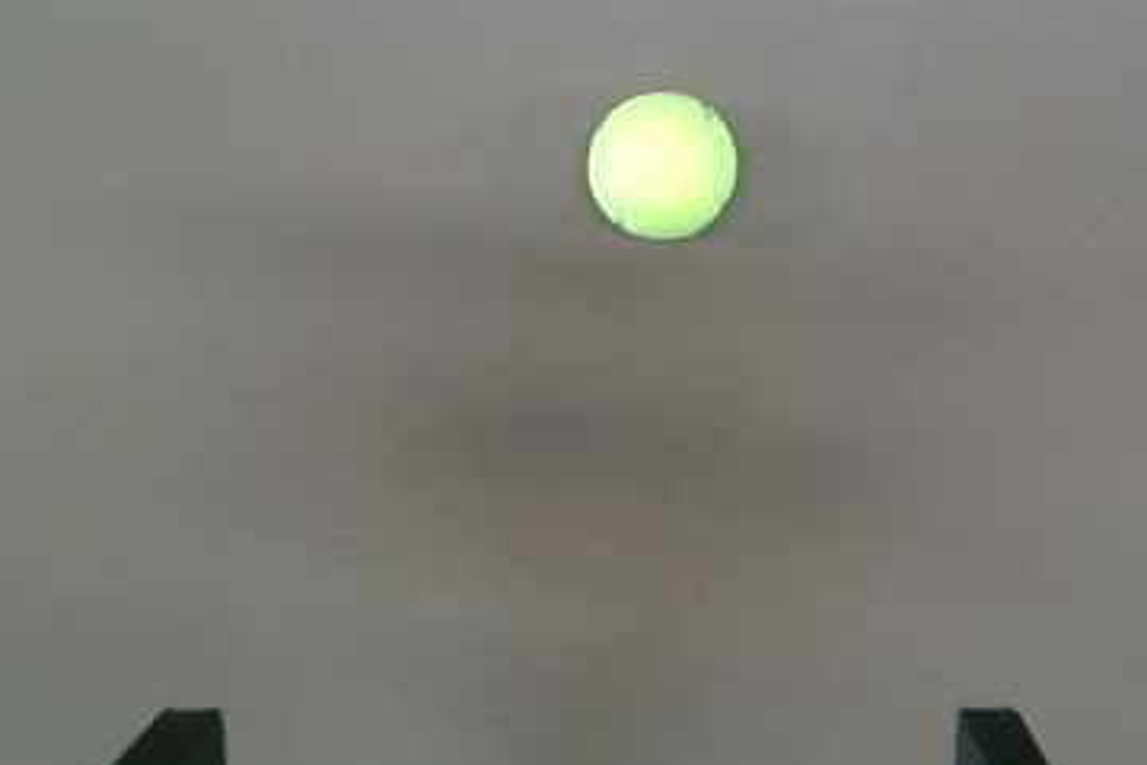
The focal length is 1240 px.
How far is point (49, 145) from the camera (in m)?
0.568
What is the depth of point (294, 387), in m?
0.594
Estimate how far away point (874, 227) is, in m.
0.573
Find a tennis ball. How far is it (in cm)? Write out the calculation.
Pixel: (667, 167)
Endpoints: (587, 165), (737, 165)
Apparent size = 737 − 587 = 150 px
True size ≈ 6.4 cm
Distance = focal length × true size / apparent size = 1240 × 6.4 / 150 = 52.9 cm
